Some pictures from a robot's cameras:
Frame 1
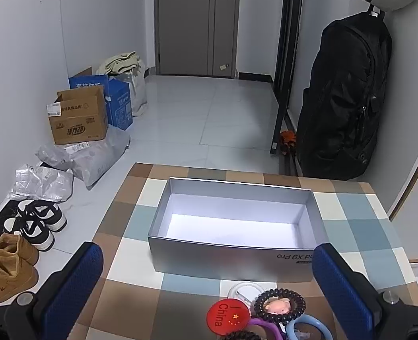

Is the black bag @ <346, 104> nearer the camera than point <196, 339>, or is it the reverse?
point <196, 339>
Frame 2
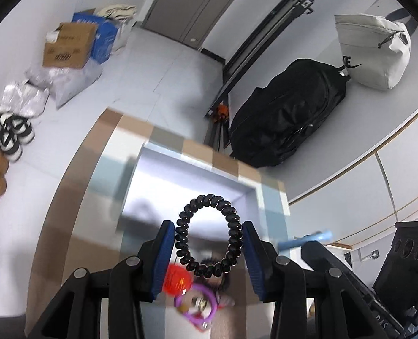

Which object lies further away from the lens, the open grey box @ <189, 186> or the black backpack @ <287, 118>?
the black backpack
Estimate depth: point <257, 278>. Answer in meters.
roughly 0.07 m
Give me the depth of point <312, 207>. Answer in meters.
roughly 0.57 m
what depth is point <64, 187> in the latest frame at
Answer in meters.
roughly 0.18 m
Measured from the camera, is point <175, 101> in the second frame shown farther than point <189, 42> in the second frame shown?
no
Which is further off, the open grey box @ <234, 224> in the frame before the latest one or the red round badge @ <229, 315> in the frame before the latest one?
the open grey box
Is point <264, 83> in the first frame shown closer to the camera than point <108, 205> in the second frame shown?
no
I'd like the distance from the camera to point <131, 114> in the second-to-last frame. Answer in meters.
roughly 1.47 m
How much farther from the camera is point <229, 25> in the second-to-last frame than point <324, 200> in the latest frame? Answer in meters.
1.59 m
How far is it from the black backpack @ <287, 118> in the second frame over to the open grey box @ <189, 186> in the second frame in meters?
roughly 0.37 m
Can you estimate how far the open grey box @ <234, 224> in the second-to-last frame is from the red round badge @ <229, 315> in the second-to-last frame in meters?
roughly 0.13 m
